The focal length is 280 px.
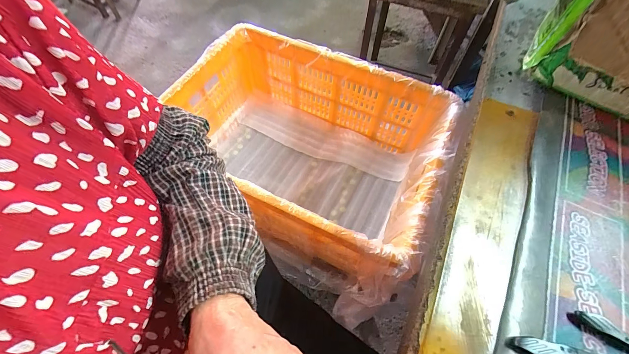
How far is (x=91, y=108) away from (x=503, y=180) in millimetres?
344

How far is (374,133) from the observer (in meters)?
0.685

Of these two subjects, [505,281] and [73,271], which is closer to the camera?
[73,271]

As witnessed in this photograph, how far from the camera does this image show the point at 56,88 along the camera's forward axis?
0.553ft

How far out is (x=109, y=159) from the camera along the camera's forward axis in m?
0.199

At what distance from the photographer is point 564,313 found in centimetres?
21.1

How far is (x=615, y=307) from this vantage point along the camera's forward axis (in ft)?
0.707

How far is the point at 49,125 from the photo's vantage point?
0.543 ft

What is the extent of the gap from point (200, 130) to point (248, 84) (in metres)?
0.471

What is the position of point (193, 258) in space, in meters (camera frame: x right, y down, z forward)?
(-0.089, 0.060, 0.207)

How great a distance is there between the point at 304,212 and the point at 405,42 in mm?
1469

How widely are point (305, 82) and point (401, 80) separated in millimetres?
236

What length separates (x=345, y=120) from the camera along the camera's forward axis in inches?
27.54

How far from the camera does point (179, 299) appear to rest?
0.660 ft

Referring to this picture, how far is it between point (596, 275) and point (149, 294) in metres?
0.355

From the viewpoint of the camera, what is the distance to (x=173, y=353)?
249mm

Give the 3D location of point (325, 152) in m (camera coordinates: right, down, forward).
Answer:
(0.028, -0.061, 0.691)

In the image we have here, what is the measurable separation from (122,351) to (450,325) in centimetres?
23.2

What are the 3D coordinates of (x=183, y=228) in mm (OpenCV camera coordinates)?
(-108, 43, 231)

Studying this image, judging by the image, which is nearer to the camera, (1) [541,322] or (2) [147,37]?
(1) [541,322]

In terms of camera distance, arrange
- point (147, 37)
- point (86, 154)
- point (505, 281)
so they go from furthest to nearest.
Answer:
1. point (147, 37)
2. point (505, 281)
3. point (86, 154)

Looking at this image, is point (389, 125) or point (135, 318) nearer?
point (135, 318)

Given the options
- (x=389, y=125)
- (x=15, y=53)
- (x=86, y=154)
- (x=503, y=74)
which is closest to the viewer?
(x=15, y=53)
